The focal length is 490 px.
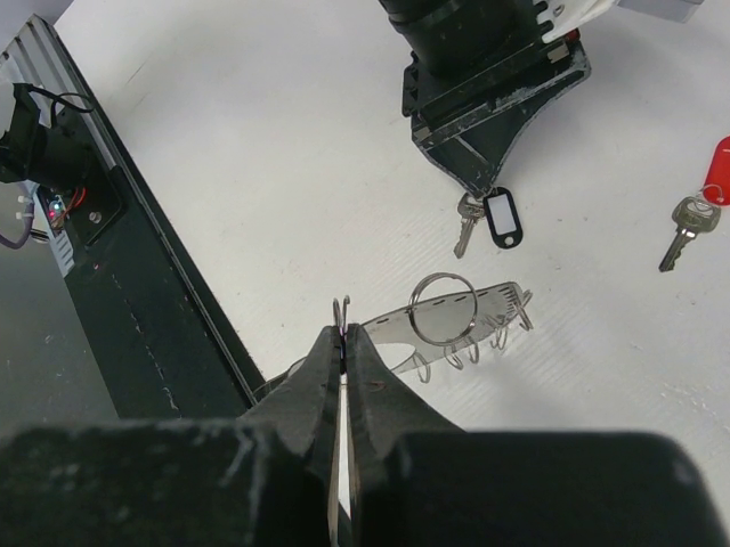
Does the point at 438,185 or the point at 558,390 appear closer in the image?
the point at 558,390

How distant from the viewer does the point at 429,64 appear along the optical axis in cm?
27.7

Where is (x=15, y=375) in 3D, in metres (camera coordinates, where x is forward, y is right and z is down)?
(0.549, -0.404, 0.118)

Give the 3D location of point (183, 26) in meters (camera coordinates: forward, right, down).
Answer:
(0.563, -0.212, -0.287)

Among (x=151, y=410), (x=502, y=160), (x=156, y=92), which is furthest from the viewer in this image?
(x=156, y=92)

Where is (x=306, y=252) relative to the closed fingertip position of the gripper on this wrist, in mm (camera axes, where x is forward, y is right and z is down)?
(282, -46, -38)

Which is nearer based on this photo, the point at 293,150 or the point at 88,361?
the point at 293,150

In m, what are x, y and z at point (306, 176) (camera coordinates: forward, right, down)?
(0.449, -0.054, -0.089)

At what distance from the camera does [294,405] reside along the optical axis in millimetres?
85

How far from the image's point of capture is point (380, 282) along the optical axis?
15.68 inches

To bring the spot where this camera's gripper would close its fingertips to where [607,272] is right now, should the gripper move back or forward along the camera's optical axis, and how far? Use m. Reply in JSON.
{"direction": "forward", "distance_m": 0.187}

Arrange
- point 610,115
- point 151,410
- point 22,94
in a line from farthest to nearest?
1. point 22,94
2. point 151,410
3. point 610,115

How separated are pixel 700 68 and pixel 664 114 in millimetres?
38

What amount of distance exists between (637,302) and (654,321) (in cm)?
1.6

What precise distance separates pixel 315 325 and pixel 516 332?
16.1 cm

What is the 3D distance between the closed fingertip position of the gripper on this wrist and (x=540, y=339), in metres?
0.234

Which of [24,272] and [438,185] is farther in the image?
[24,272]

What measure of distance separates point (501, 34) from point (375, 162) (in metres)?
0.181

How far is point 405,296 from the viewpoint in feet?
1.272

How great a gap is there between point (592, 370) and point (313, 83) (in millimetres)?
347

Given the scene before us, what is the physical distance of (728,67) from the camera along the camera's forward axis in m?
0.336

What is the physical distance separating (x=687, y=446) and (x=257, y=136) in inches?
16.76

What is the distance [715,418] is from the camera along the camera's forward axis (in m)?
0.297

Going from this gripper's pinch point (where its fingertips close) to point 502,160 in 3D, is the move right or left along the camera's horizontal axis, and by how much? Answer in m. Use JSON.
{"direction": "right", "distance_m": 0.096}

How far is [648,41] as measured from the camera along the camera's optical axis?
1.181 feet

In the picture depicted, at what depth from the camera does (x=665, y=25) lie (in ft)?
1.174

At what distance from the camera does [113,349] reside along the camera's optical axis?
49.3cm
